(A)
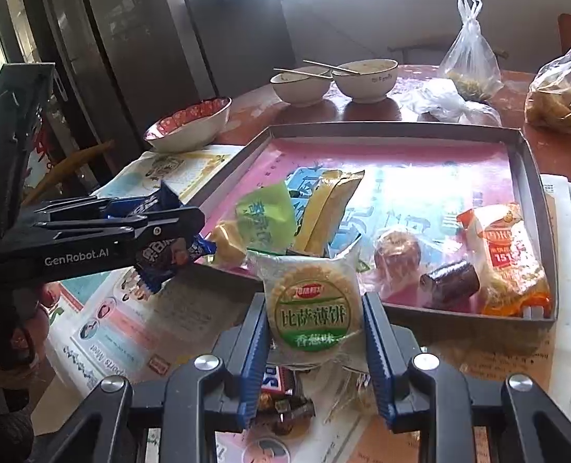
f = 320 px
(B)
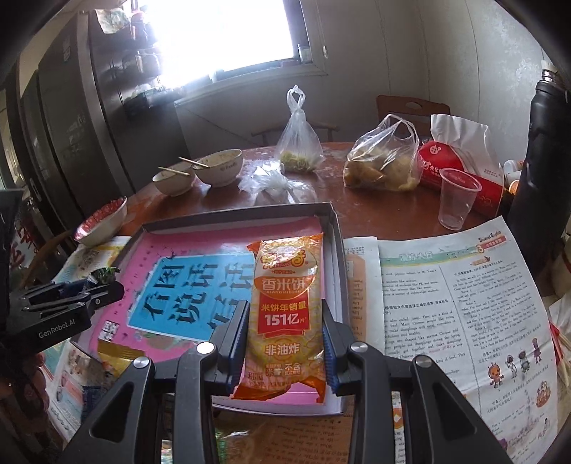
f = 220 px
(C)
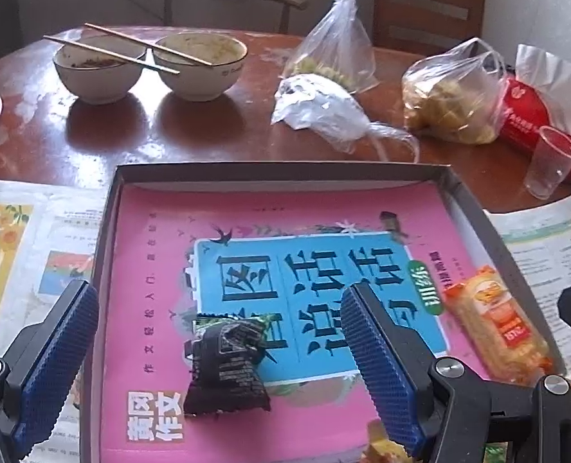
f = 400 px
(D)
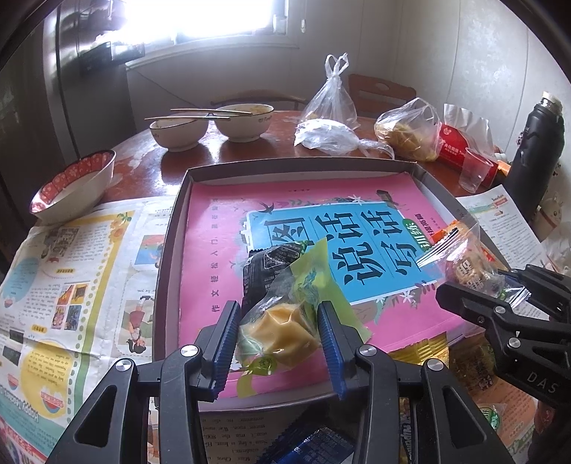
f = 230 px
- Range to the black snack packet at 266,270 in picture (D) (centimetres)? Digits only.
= 12.7
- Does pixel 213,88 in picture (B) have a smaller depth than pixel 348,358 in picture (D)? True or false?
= false
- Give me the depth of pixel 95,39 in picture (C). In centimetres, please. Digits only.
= 41.7
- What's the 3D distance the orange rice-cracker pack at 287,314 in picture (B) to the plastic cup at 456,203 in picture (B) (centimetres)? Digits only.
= 28.6
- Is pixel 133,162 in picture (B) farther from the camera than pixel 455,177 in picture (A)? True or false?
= true
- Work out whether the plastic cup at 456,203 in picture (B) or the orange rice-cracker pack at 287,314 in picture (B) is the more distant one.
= plastic cup
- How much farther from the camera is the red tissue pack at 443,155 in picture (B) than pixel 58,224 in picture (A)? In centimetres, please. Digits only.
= 13.8
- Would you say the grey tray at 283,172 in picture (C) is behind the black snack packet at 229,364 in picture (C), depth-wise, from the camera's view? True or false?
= true
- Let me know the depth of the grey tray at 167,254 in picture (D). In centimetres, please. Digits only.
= 14.9
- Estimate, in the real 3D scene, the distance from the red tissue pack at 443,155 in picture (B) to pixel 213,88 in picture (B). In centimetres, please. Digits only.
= 124.9
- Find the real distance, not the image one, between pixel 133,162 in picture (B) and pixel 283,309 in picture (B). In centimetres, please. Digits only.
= 107.1
